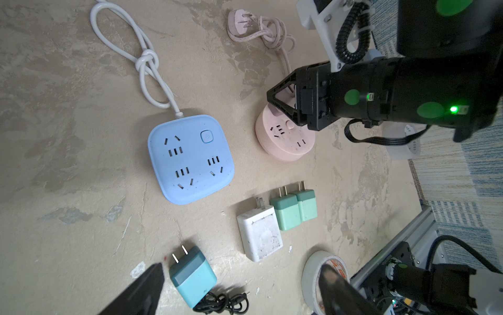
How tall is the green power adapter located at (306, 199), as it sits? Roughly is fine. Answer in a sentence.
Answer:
It's 3cm tall.
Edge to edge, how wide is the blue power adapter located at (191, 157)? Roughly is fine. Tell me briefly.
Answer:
About 10cm.
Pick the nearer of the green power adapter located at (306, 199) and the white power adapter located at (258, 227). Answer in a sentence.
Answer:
Pretty sure it's the white power adapter.
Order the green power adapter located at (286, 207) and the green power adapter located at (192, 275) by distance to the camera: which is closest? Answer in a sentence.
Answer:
The green power adapter located at (192, 275) is in front.
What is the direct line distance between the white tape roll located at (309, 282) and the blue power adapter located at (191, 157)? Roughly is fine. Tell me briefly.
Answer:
Just about 27cm.
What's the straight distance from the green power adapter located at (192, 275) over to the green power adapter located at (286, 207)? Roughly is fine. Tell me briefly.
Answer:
Close to 16cm.
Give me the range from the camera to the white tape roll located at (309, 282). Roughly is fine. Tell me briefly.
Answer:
Approximately 29cm.
